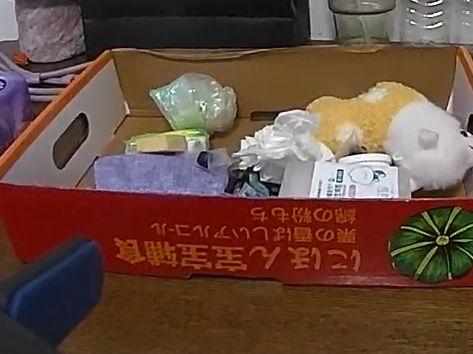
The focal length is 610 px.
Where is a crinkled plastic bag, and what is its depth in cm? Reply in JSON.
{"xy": [193, 103], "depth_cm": 51.2}
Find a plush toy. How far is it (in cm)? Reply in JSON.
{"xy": [391, 118], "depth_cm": 45.1}
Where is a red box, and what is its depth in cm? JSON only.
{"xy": [297, 243], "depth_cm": 34.9}
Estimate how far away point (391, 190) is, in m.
0.384
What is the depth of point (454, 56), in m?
0.524
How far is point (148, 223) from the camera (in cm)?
35.6
